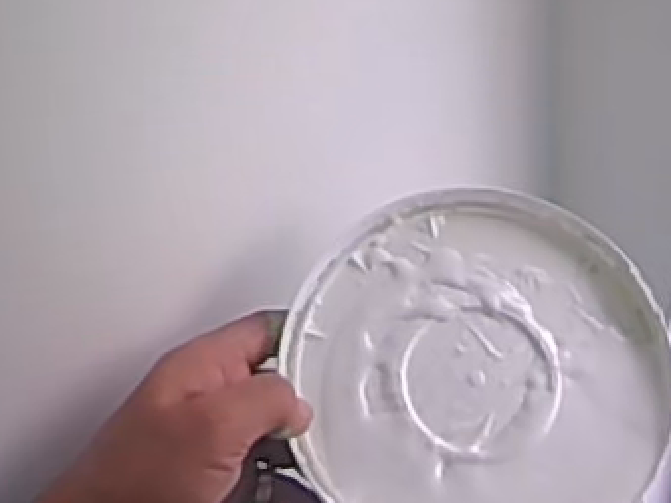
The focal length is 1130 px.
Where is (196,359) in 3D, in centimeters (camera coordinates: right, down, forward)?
(-5.7, 4.5, 47.1)

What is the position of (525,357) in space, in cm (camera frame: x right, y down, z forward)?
(8.5, 4.8, 50.3)

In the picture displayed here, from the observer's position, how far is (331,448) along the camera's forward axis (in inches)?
19.13

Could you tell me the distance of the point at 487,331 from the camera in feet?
1.661

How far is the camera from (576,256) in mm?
520

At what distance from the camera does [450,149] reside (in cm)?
64.2

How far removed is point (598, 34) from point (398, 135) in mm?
135

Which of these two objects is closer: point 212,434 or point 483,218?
point 212,434

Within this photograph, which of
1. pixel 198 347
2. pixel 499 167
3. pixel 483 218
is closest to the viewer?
pixel 198 347

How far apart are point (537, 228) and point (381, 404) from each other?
0.112 metres

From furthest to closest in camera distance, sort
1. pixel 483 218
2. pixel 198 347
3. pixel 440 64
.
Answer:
pixel 440 64, pixel 483 218, pixel 198 347

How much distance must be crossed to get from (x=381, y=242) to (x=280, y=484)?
0.386ft

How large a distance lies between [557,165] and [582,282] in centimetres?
20.8

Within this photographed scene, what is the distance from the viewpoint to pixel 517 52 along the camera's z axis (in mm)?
651

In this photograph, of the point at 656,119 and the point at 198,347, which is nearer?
the point at 198,347

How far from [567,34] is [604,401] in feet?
0.823

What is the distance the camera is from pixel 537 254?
20.45 inches

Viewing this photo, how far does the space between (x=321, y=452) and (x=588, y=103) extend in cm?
30.1

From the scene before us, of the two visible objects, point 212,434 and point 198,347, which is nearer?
point 212,434

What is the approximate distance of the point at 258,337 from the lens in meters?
0.493

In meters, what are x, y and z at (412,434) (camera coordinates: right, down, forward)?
(0.034, 0.080, 0.488)

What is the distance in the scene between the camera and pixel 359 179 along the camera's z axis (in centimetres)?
58.8

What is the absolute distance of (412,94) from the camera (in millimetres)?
599
